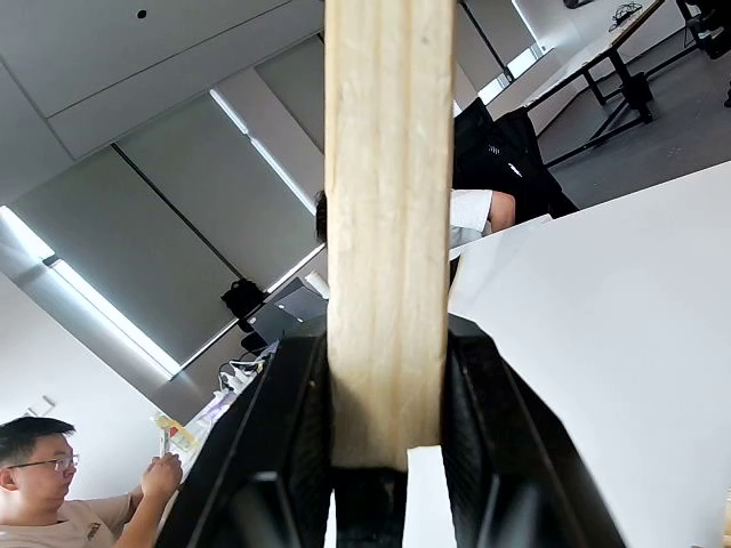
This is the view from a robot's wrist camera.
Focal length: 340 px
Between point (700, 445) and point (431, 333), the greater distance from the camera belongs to point (700, 445).
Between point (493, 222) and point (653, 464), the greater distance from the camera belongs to point (493, 222).
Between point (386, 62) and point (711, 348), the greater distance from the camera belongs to point (711, 348).
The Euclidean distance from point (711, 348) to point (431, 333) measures 352 mm.
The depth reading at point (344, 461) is 71 mm.
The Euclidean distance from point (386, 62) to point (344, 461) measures 80 mm.
